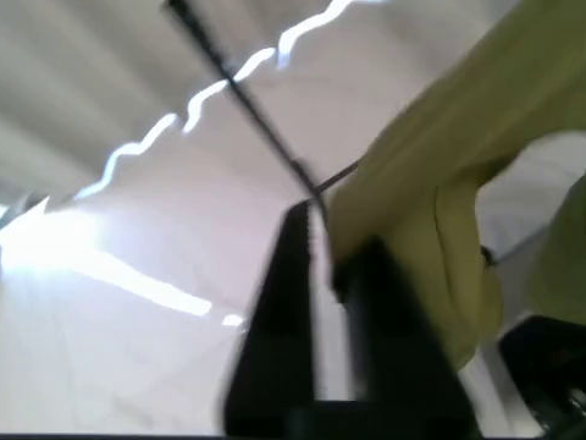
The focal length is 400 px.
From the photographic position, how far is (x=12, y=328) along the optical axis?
1382 mm

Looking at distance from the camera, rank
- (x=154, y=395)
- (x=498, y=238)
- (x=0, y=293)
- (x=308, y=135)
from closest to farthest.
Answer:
(x=498, y=238) → (x=154, y=395) → (x=308, y=135) → (x=0, y=293)

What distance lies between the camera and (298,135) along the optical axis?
1.29 meters

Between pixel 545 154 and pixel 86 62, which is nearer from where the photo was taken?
pixel 545 154

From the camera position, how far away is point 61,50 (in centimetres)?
111.3

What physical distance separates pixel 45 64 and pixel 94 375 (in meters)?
0.94

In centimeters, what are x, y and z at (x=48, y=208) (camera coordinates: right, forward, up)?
(-95.9, 153.5, 4.5)

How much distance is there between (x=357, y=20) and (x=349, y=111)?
14.80 inches

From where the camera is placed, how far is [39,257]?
1462 millimetres

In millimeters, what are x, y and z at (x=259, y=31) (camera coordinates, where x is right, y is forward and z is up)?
(-113, 1341, 638)

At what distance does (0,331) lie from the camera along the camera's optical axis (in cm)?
139.6

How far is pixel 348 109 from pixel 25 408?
55.78 inches

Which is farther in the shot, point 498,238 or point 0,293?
point 0,293

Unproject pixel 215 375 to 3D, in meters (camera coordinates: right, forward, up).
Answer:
(-0.213, 1.089, -0.430)

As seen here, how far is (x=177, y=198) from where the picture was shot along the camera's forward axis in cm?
135.8

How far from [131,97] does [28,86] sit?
0.29m

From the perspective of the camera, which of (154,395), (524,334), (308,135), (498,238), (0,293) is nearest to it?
(524,334)

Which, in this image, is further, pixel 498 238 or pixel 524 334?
pixel 498 238

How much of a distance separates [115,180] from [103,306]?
18.65 inches

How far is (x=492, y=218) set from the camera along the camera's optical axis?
1.01 metres

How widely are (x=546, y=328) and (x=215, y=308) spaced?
824 millimetres

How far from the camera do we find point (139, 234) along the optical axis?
135.4 cm

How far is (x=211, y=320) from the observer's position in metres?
1.15
